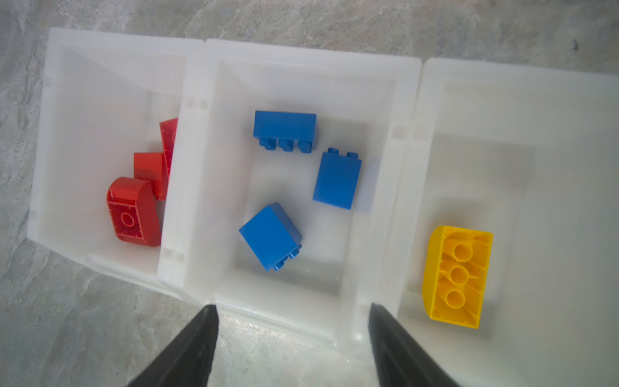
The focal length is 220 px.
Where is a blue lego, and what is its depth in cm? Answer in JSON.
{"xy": [271, 235], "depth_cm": 16.8}
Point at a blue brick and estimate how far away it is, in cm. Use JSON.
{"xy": [284, 129], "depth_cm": 16.4}
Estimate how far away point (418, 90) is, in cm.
10.6
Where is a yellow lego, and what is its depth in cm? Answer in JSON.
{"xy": [458, 247], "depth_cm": 15.5}
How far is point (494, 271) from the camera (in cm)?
16.9
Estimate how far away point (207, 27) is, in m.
0.213
